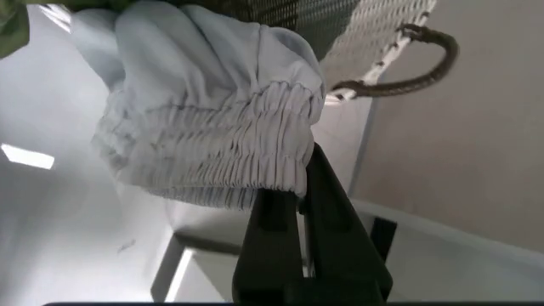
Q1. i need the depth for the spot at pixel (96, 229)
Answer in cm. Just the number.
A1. 55.9

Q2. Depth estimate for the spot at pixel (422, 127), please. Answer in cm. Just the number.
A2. 85.5

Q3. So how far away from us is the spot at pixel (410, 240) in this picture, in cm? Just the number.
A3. 95.7

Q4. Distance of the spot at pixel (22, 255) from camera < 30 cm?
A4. No.

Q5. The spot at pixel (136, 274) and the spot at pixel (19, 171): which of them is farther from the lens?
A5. spot at pixel (136, 274)

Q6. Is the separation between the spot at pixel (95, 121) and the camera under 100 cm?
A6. Yes.

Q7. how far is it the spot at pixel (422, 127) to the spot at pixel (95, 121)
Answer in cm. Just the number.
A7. 88.6

